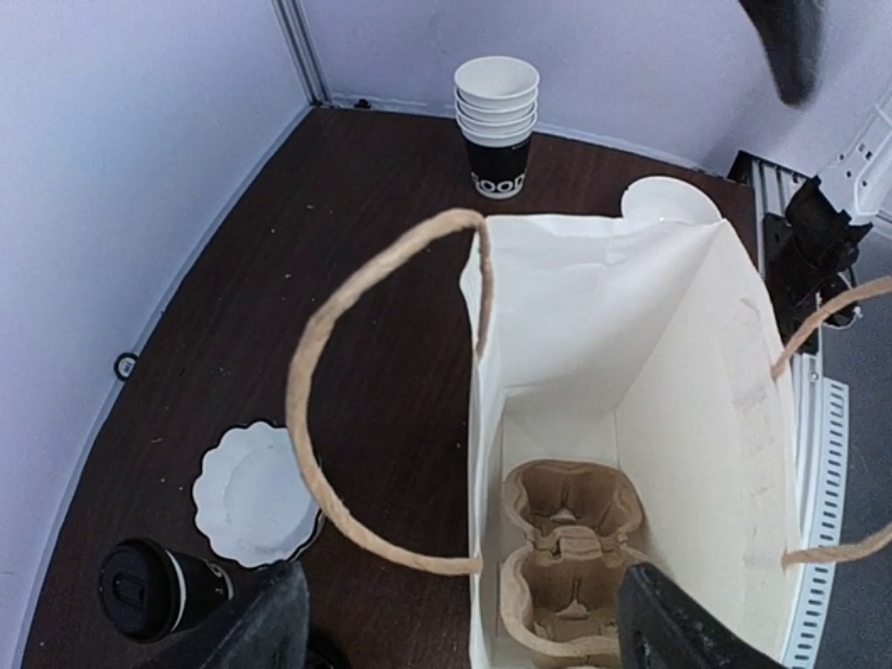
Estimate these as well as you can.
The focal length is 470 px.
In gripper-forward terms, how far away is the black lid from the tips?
10.8 cm

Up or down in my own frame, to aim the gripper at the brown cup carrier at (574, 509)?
down

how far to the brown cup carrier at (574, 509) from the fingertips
30.7 cm

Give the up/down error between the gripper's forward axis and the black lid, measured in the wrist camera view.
down: 18.8 cm

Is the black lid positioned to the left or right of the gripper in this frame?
left

